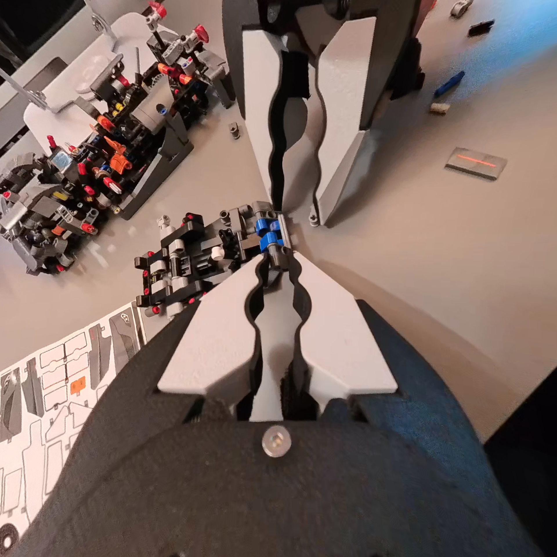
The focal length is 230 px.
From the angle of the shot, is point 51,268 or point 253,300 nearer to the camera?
point 253,300

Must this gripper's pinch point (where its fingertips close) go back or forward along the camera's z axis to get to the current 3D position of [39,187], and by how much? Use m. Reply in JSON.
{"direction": "forward", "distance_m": 0.044}

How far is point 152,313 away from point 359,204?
18.4 cm

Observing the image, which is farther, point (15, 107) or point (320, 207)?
point (15, 107)

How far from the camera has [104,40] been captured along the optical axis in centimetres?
33.8

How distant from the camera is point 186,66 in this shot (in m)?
0.229

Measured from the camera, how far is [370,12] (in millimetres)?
98

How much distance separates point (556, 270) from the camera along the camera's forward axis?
13.6 cm

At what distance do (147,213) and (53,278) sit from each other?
0.119 metres

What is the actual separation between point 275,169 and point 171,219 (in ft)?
0.382

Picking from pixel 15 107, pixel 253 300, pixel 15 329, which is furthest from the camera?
pixel 15 107

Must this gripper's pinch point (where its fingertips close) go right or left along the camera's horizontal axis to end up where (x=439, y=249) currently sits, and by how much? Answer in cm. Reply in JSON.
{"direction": "right", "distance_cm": 10.7}

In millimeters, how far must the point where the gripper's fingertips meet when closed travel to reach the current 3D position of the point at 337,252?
48

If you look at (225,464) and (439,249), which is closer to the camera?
(225,464)

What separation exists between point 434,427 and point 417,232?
5.50 inches

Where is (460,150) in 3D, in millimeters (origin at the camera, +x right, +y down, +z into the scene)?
(130, -91, 167)

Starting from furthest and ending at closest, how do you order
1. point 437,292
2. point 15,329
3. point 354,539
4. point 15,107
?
point 15,107 → point 15,329 → point 437,292 → point 354,539

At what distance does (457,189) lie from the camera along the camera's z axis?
0.163 m

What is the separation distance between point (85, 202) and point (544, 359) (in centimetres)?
36.2

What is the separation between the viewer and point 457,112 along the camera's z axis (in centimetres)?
17.9

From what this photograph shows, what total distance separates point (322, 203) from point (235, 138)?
133mm

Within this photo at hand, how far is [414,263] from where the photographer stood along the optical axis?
0.515ft

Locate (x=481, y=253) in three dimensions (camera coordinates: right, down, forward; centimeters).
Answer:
(12.9, -1.6, 14.8)

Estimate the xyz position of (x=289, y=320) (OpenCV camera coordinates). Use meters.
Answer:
(0.008, 0.030, 0.168)

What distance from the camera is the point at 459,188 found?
163 mm

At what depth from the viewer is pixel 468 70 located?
18.6cm

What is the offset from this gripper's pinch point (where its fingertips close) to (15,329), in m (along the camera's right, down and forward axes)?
(-0.260, 0.066, 0.079)
